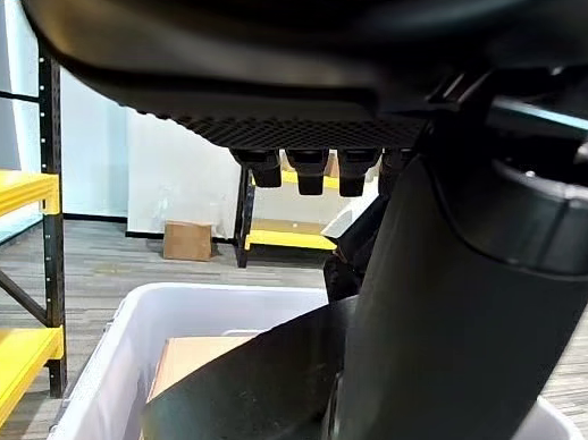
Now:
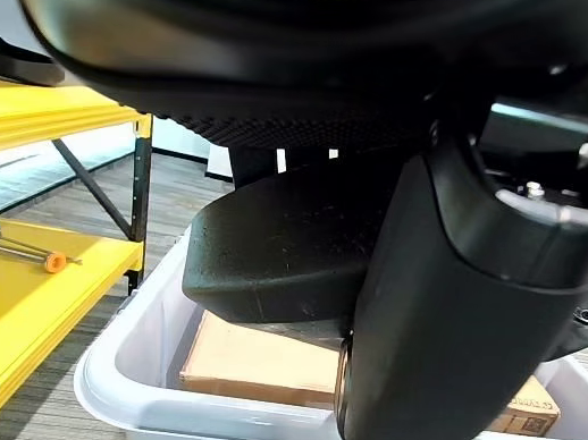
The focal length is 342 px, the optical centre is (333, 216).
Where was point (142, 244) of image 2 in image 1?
[61, 328]
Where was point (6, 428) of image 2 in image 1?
out of view
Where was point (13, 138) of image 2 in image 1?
out of view
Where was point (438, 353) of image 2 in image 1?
on the gripper
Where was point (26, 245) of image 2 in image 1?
out of view
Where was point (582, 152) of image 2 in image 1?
on the gripper
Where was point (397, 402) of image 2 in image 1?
on the gripper
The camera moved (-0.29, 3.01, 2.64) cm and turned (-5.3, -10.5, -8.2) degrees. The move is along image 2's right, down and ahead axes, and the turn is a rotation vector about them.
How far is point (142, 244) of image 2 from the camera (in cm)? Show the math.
Same point in image 1: (61, 328)
Lens distortion: small
Without the rotation = (61, 328) rotated by (5.3, 10.5, 8.2) degrees = (146, 253)
Disparity in y = 253 - 244 = 9 px, too small to triangulate
Estimated depth ~ 97.3 cm
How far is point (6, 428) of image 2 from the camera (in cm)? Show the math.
Same point in image 1: out of view, so can't triangulate
Estimated depth ~ 63.5 cm
